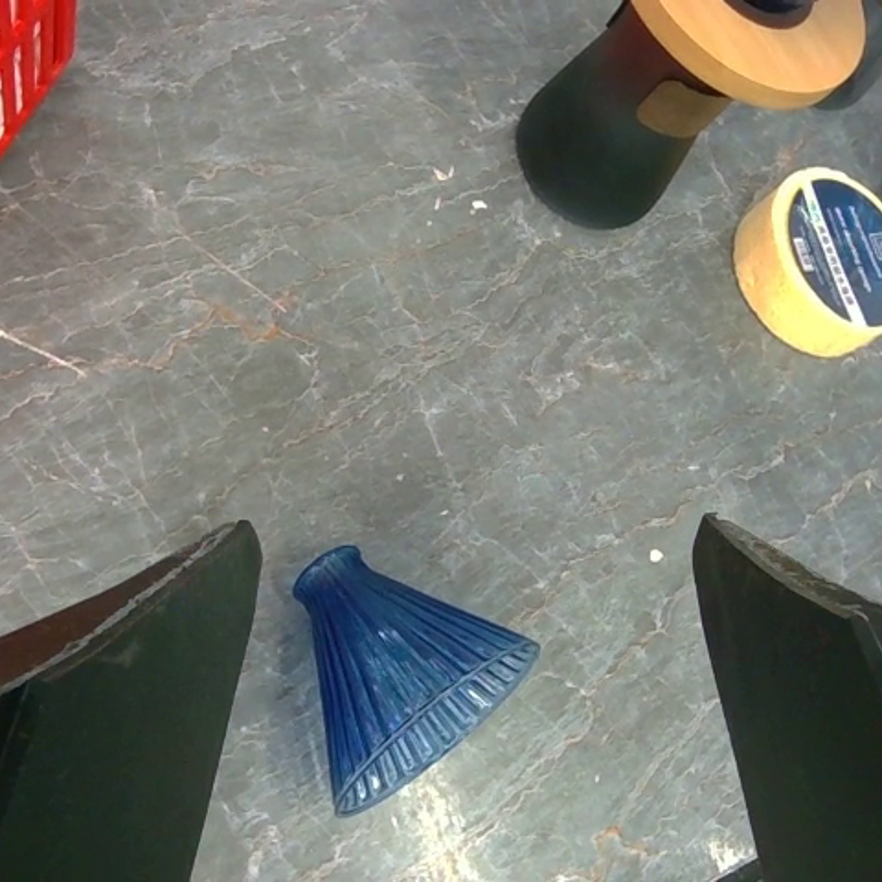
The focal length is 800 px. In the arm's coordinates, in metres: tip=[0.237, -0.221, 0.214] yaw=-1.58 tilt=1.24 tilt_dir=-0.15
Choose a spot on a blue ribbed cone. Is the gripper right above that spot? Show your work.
Blue ribbed cone: pixel (423, 666)
Spot straight below the gripper: (311, 634)
Offset right in the image ≈ 0.035 m
Offset up in the image ≈ -0.014 m
Image right, in the arm's axes = (cos(yaw), sin(yaw)) = (cos(-1.58), sin(-1.58)) = (-0.009, -1.000)
Image up, in the arm's axes = (-sin(yaw), cos(yaw)) = (1.000, -0.009)
Move = offset right × image right + offset up × image up = 0.035 × (-0.009, -1.000) + (-0.014) × (1.000, -0.009) = (-0.014, -0.035) m
New position = tip + move = (0.237, -0.221) + (-0.014, -0.035) = (0.223, -0.256) m
Distance to move = √((-0.014)² + (-0.035)²) = 0.038 m
Lined up (within 0.02 m)? 0.038 ≥ 0.02, so no
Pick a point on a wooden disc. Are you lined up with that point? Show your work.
Wooden disc: pixel (774, 65)
Spot straight below the gripper: (311, 634)
Offset right in the image ≈ 0.146 m
Offset up in the image ≈ 0.213 m
Image right, in the arm's axes = (cos(yaw), sin(yaw)) = (cos(-1.58), sin(-1.58)) = (-0.009, -1.000)
Image up, in the arm's axes = (-sin(yaw), cos(yaw)) = (1.000, -0.009)
Move = offset right × image right + offset up × image up = 0.146 × (-0.009, -1.000) + 0.213 × (1.000, -0.009) = (0.212, -0.148) m
New position = tip + move = (0.237, -0.221) + (0.212, -0.148) = (0.449, -0.369) m
Distance to move = √(0.212² + (-0.148)²) = 0.259 m
Lined up (within 0.02 m)? 0.259 ≥ 0.02, so no
